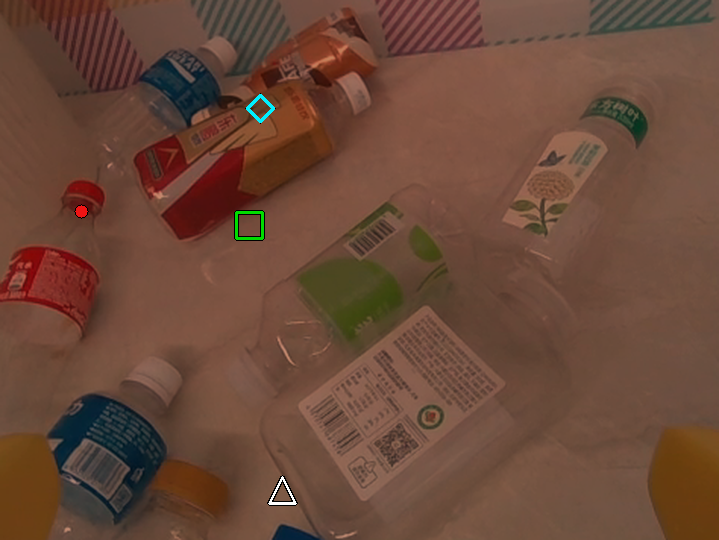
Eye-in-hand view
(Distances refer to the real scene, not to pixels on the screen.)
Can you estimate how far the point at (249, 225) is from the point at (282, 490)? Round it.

20 cm

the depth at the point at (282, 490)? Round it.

33 cm

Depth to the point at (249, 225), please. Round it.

45 cm

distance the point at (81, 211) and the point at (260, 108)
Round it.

17 cm

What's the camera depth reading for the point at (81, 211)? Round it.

47 cm

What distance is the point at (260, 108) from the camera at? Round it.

43 cm

